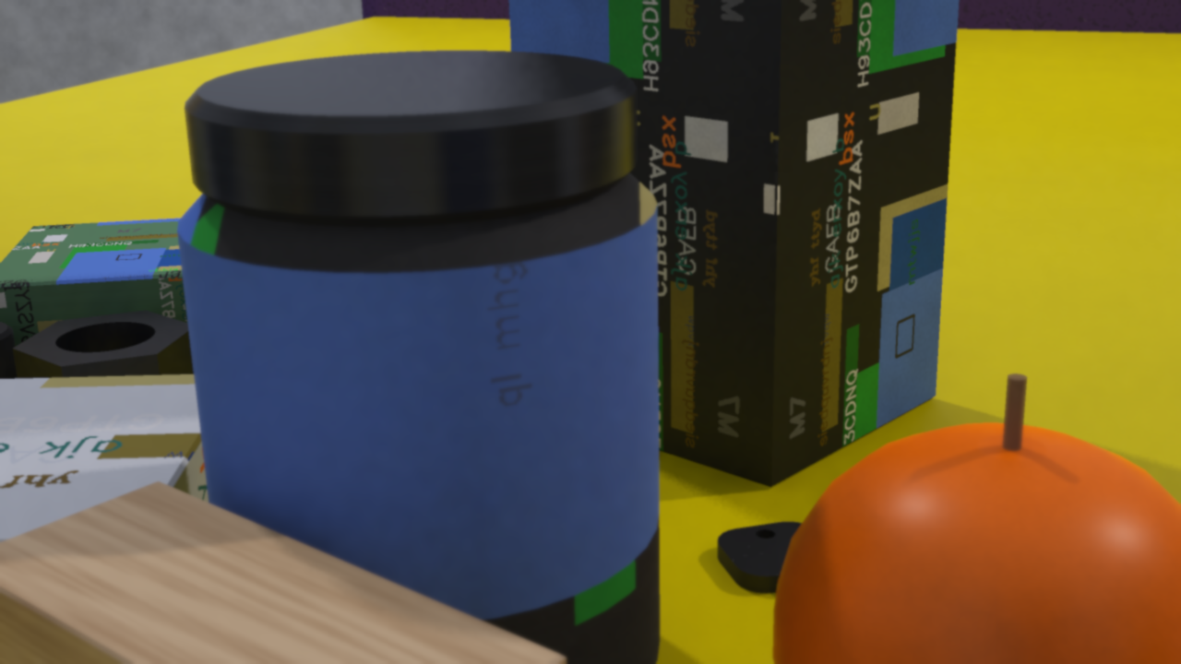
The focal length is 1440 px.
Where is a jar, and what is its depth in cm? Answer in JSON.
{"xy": [436, 330], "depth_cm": 19.3}
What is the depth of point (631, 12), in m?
0.313
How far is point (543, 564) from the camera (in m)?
0.210
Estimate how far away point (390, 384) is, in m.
0.195
